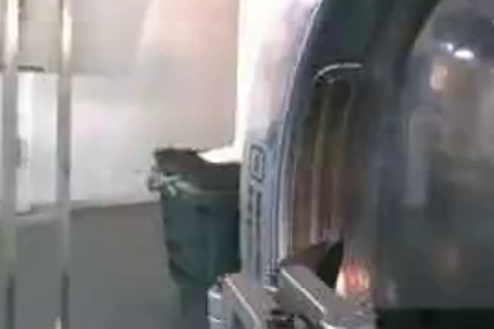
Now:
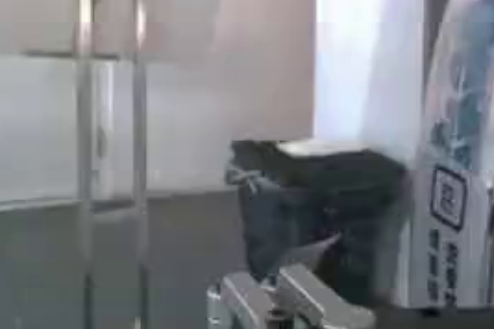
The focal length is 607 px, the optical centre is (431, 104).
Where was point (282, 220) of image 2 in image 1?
[200, 222]
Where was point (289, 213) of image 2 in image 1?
[207, 215]
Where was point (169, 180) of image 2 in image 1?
[92, 190]
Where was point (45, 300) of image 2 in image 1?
out of view
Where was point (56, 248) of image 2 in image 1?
out of view
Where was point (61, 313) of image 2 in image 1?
out of view
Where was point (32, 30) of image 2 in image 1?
out of view
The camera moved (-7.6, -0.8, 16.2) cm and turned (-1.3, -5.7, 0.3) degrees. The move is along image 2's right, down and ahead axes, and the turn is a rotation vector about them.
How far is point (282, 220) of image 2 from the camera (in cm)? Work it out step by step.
Same point in image 1: (200, 222)
Lens distortion: small
With the camera's turn undone = (200, 222) rotated by (1.3, 5.7, -0.3) degrees = (268, 205)
Parallax in y = 205 - 220 = -15 px
Pixels from centre = 205 - 104 = 101 px
Depth = (focal length · move down - pixels from centre · move ahead) / parallax = (607 · (-0.8) - 101 · 16.2) / (-15) = (-485.6 - 1636.2) / (-15) = -2121.8 / (-15) = 141.5 cm
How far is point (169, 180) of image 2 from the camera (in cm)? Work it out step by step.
Same point in image 1: (92, 190)
Lens distortion: small
With the camera's turn undone = (92, 190) rotated by (1.3, 5.7, -0.3) degrees = (169, 174)
Parallax in y = 174 - 180 = -6 px, too small to triangulate
Depth by eye ≈ 290.1 cm
